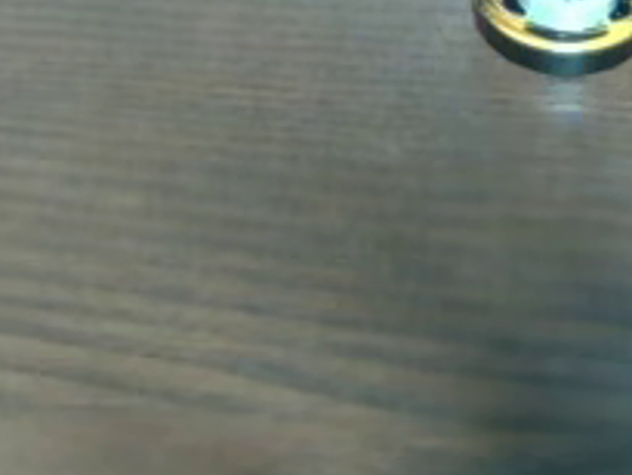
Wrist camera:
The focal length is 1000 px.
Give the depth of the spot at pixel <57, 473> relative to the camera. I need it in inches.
~8.0 inches.

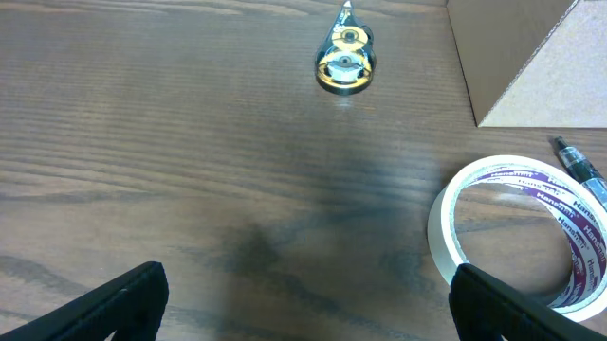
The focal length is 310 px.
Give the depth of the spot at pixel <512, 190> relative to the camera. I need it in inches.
~7.6 inches.

